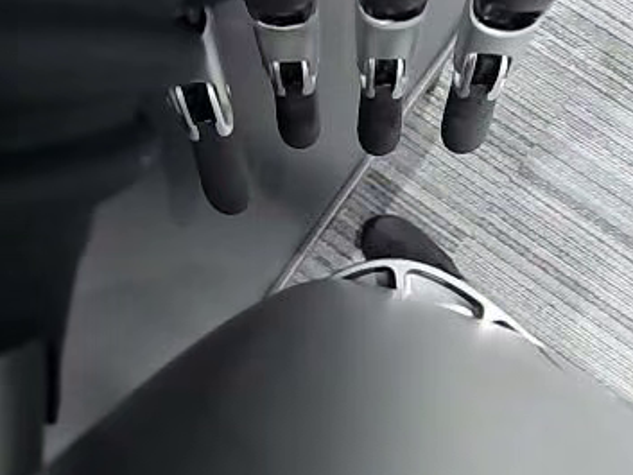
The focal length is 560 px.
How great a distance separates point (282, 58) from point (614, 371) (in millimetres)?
543

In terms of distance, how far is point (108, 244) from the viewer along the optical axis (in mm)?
211

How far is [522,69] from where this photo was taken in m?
0.61

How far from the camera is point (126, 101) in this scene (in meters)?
0.07

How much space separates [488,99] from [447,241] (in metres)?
0.45

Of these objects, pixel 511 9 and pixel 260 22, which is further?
pixel 260 22

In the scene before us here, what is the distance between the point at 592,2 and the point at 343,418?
64.1 cm

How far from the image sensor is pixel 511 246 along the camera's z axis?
58.5cm

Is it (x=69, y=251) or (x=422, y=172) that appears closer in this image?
(x=69, y=251)

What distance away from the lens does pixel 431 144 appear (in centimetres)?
61.4

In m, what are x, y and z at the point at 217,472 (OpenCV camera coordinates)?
(-0.016, 0.038, 0.090)

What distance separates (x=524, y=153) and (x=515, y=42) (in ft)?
1.62

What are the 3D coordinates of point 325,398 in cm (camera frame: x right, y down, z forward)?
(0.2, 3.1, 10.5)

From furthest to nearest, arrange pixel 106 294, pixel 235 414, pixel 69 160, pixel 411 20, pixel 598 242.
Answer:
1. pixel 598 242
2. pixel 106 294
3. pixel 411 20
4. pixel 235 414
5. pixel 69 160

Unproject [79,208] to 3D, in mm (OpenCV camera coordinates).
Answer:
(-28, -3, 69)

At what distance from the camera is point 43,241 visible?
0.220ft

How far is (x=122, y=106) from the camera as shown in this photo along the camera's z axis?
69 millimetres

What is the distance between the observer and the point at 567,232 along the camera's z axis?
57.7cm

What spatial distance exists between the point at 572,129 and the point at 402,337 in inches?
21.35

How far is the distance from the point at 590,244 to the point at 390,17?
0.53m

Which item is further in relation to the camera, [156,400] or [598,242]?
[598,242]

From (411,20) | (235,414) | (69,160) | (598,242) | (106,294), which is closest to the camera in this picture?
(69,160)

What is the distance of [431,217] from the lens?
1.981 ft
